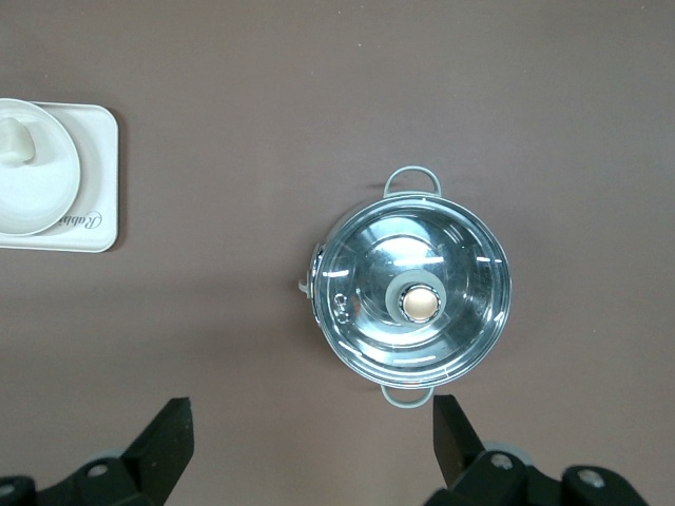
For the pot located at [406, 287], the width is 0.247 m.
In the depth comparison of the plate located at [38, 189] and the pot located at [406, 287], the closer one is the pot.
